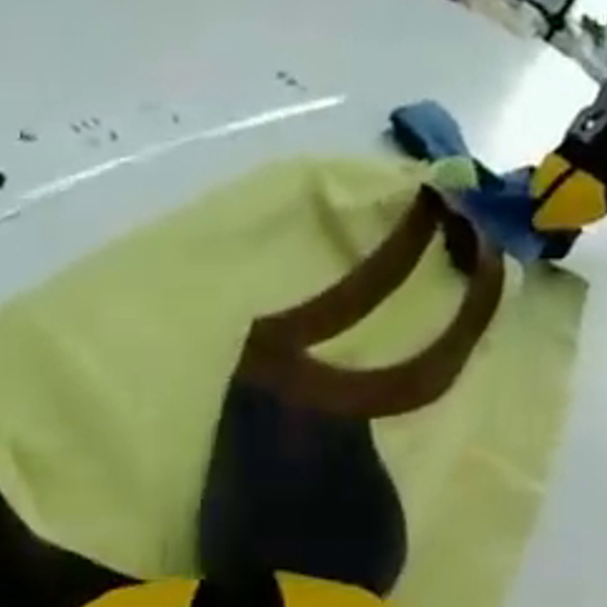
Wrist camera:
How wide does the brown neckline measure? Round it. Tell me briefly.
roughly 6 centimetres
